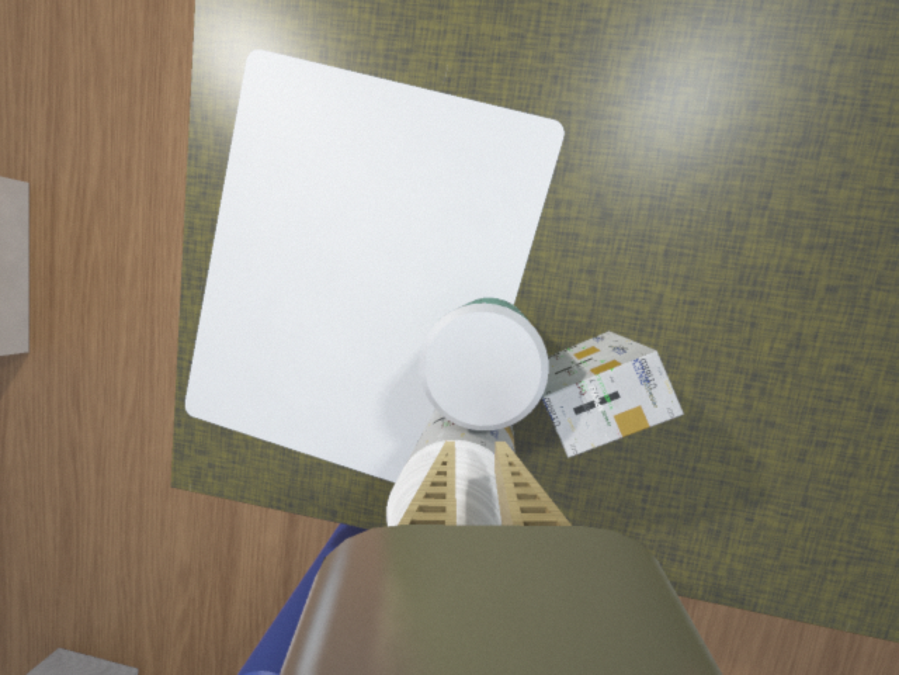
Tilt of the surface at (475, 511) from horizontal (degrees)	64
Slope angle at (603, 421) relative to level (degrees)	0
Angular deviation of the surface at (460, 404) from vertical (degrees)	90
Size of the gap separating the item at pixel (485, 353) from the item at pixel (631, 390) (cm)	0.5
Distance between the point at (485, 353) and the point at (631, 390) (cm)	8.5
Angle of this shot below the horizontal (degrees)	80
